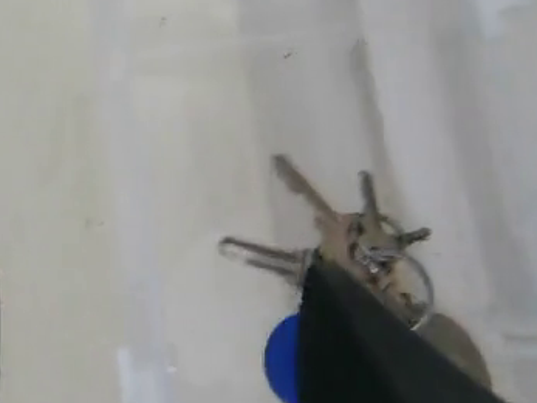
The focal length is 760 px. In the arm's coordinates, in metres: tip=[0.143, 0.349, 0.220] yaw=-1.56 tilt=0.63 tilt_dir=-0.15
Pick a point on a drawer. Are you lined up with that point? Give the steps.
Drawer: pixel (130, 160)
Spot straight below the gripper: (85, 315)
Offset right in the picture ≈ 0.018 m
Offset up in the picture ≈ 0.070 m
Picture right, in the arm's axes = (cos(yaw), sin(yaw)) = (cos(-1.56), sin(-1.56)) = (0.011, -1.000)
Picture up, in the arm's axes = (-sin(yaw), cos(yaw)) = (1.000, 0.011)
Move = offset right × picture right + offset up × picture up = 0.018 × (0.011, -1.000) + 0.070 × (1.000, 0.011) = (0.070, -0.017) m
Target = tip + move = (0.143, 0.349) + (0.070, -0.017) = (0.213, 0.332) m
Distance to move = √(0.070² + (-0.017)²) = 0.072 m
Lined up (within 0.02 m)? 0.072 ≥ 0.02, so no
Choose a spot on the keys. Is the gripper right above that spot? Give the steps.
Keys: pixel (356, 233)
Spot straight below the gripper: (85, 315)
Offset right in the picture ≈ 0.125 m
Offset up in the picture ≈ 0.039 m
Picture right, in the arm's axes = (cos(yaw), sin(yaw)) = (cos(-1.56), sin(-1.56)) = (0.011, -1.000)
Picture up, in the arm's axes = (-sin(yaw), cos(yaw)) = (1.000, 0.011)
Move = offset right × picture right + offset up × picture up = 0.125 × (0.011, -1.000) + 0.039 × (1.000, 0.011) = (0.040, -0.125) m
Target = tip + move = (0.143, 0.349) + (0.040, -0.125) = (0.183, 0.224) m
Distance to move = √(0.040² + (-0.125)²) = 0.131 m
Lined up (within 0.02 m)? 0.131 ≥ 0.02, so no
